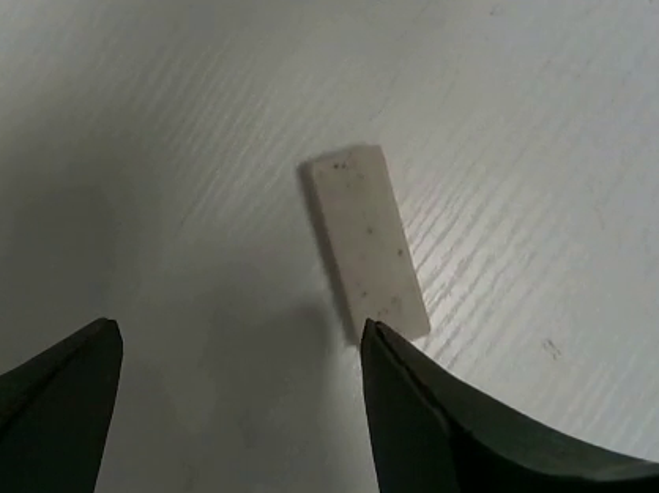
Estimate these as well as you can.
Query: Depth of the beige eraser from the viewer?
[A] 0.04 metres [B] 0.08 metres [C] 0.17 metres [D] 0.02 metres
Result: C
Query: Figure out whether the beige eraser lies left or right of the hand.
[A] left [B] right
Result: B
